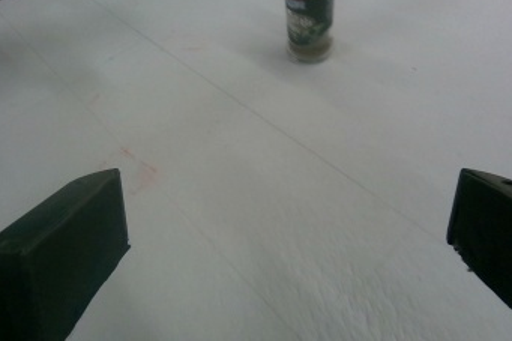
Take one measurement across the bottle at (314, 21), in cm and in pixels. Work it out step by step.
Real span ≈ 3.5 cm
Opposite edges: (287, 21), (332, 21)
Apparent span = 332 - 287 = 45 px
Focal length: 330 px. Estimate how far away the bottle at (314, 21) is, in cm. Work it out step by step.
Distance = focal length · real span / apparent span = 330 · 3.5 / 45 = 25.7 cm
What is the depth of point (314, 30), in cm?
25.5
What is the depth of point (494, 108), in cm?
23.1
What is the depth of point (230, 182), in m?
0.23
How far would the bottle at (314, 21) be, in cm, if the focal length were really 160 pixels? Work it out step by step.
Distance = focal length · real span / apparent span = 160 · 3.5 / 45 = 12.4 cm
